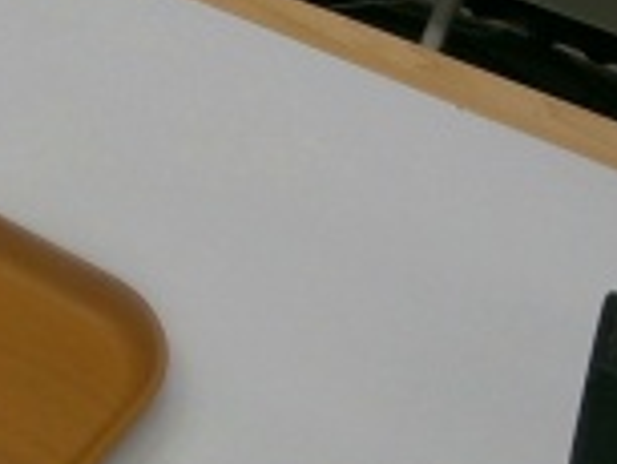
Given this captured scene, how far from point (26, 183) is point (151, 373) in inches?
4.04

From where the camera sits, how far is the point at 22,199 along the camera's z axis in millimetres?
291

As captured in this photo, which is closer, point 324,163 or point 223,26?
point 324,163

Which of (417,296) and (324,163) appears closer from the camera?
(417,296)

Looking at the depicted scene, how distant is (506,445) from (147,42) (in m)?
0.245

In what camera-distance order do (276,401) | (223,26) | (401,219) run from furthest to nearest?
1. (223,26)
2. (401,219)
3. (276,401)

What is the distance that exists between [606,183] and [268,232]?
170mm

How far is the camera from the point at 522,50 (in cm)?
204.9

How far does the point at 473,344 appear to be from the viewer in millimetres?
295

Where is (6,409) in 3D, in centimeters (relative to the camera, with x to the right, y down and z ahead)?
(-7.8, 4.6, 21.7)

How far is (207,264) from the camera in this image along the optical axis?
290mm

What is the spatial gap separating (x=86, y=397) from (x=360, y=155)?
18.1 centimetres

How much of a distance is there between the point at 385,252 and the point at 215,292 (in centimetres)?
7.1

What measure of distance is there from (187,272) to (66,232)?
0.043m

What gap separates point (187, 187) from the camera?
1.055ft

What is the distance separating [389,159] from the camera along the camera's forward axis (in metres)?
0.376

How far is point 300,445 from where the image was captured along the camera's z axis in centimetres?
24.0

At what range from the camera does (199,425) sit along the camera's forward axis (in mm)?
235

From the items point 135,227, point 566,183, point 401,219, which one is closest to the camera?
point 135,227

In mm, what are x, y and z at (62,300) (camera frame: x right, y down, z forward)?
(-73, 20, 253)

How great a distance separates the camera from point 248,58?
16.37 inches

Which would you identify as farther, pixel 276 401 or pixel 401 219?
pixel 401 219

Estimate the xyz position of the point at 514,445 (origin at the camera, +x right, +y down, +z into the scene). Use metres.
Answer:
(0.058, 0.062, 0.263)
